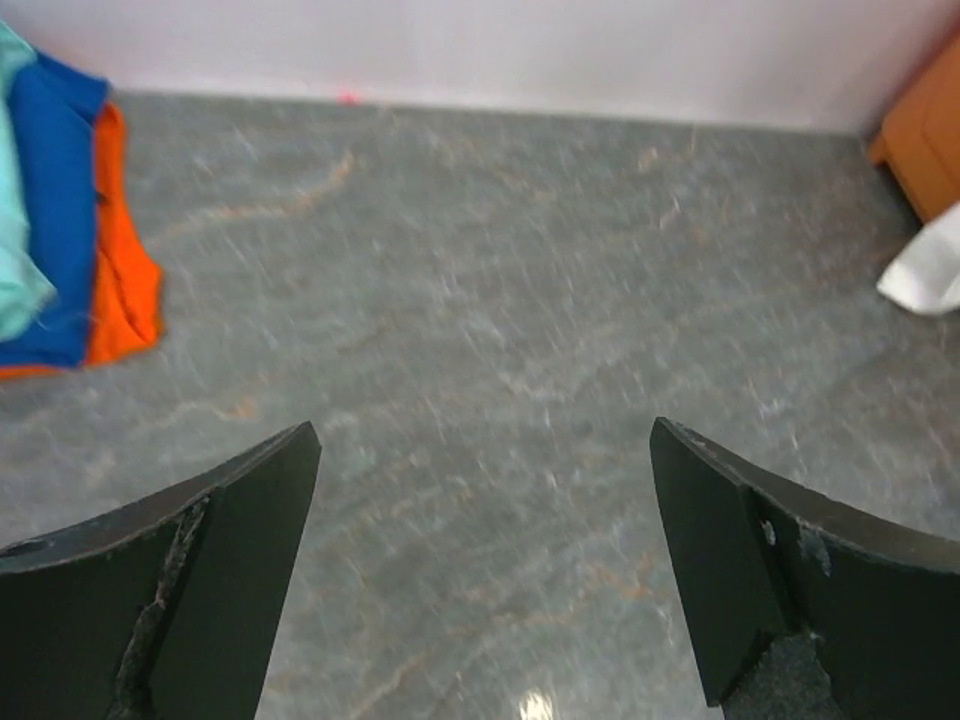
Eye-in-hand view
Query: How far are the fingers' ends from the teal shirt seen at x=24, y=288? Reply in plain English.
Result: The teal shirt seen at x=24, y=288 is 28 cm away.
